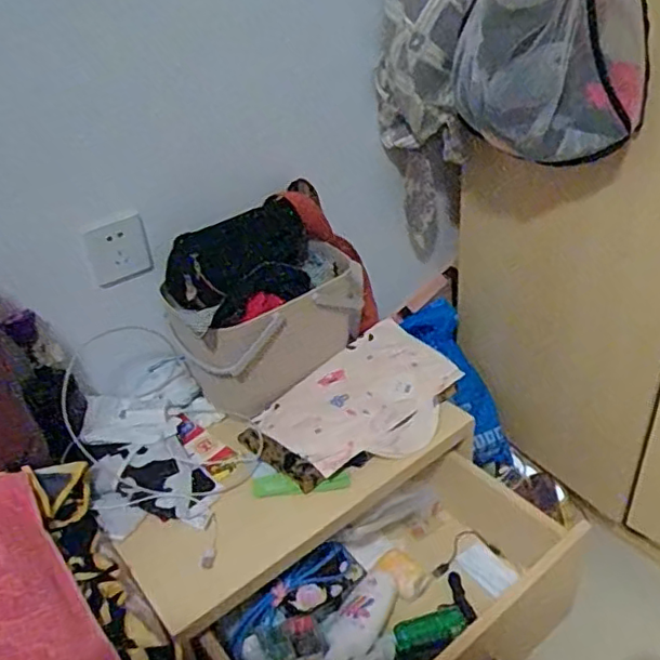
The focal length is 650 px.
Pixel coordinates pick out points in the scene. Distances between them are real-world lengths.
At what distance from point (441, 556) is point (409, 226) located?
0.611 meters

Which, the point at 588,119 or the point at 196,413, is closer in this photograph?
the point at 588,119

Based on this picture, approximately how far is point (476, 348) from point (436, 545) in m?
0.490

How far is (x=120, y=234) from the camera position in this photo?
893 mm

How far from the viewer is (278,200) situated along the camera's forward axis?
3.230 ft

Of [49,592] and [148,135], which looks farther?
[148,135]

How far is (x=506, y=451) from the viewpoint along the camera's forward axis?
1333mm

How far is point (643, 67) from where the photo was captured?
31.19 inches

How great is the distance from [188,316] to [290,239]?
0.215 m

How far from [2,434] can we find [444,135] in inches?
30.67

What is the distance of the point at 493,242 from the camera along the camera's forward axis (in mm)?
1189

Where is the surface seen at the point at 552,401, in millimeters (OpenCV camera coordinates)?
(432, 140, 1256)

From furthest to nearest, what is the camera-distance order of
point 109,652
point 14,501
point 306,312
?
point 306,312
point 14,501
point 109,652

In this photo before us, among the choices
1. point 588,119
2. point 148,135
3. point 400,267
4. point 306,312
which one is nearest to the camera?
point 588,119

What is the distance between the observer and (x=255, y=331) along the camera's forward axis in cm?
86.6

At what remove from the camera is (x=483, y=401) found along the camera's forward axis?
132.0 cm

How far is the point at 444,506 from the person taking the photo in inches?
38.47

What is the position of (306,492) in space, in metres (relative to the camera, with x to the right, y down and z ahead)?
(-0.030, 0.210, 0.836)

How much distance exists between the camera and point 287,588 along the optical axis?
32.44 inches

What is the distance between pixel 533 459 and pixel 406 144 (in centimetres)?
67.8

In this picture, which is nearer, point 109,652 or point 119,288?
point 109,652

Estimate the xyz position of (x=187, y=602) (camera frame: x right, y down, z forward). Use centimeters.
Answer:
(-16.1, 30.7, 73.1)

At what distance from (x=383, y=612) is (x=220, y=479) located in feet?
0.908
